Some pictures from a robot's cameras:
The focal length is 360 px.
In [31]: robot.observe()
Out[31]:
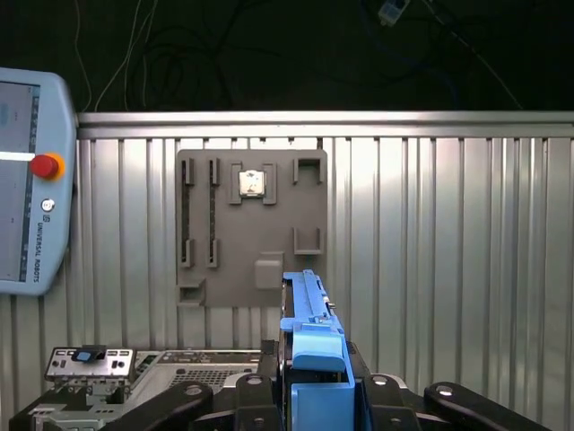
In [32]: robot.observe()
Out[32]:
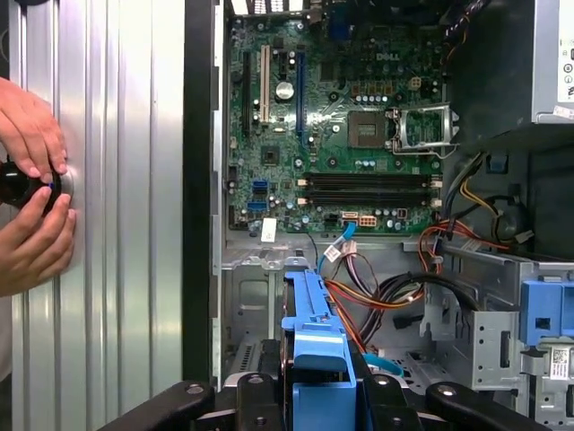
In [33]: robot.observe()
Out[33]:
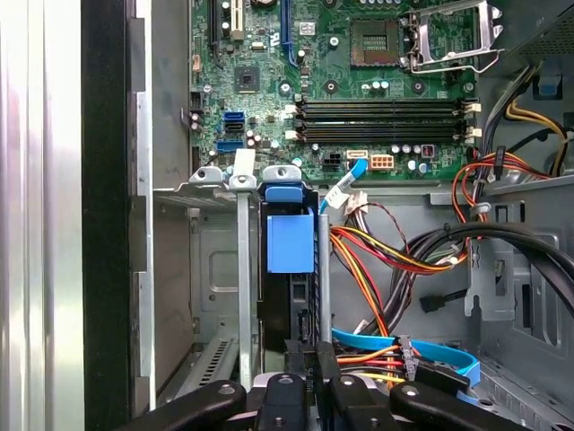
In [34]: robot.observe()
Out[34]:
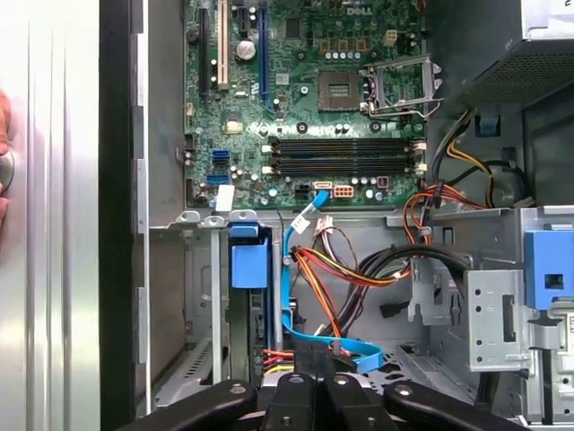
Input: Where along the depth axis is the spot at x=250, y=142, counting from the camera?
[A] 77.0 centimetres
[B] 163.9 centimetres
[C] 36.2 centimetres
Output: C
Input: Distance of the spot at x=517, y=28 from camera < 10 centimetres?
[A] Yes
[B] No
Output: B
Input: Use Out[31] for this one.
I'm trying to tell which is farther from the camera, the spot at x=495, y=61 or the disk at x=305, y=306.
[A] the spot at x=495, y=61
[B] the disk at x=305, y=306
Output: A
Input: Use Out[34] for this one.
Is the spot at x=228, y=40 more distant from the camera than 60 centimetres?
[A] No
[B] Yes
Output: A
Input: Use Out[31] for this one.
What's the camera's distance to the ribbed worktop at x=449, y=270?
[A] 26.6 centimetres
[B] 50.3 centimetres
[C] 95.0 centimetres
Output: B
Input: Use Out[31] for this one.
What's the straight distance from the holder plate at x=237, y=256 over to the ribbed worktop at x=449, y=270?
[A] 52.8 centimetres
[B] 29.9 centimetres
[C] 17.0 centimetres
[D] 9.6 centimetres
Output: B
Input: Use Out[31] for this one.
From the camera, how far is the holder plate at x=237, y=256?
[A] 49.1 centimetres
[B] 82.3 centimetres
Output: A
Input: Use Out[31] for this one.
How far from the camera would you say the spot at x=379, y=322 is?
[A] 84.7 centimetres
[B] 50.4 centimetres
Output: B
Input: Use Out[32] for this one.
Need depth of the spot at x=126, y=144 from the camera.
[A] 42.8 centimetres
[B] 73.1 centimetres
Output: A
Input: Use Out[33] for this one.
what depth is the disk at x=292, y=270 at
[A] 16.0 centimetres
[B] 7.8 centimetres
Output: A
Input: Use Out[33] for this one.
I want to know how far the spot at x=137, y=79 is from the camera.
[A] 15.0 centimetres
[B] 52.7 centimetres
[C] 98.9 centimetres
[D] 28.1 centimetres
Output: A
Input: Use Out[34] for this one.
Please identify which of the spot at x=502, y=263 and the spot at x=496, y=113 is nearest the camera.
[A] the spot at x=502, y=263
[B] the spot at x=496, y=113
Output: A
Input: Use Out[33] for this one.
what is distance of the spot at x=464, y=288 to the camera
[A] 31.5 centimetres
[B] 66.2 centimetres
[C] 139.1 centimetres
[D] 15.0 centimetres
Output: A
